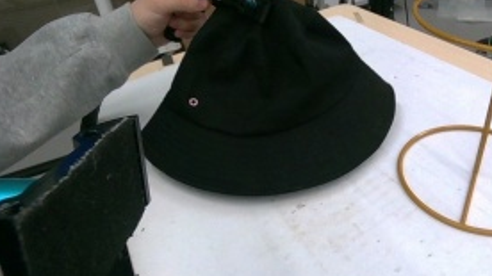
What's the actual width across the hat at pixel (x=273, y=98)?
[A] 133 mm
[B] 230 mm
B
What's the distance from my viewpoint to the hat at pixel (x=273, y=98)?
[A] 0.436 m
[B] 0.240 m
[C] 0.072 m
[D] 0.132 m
A
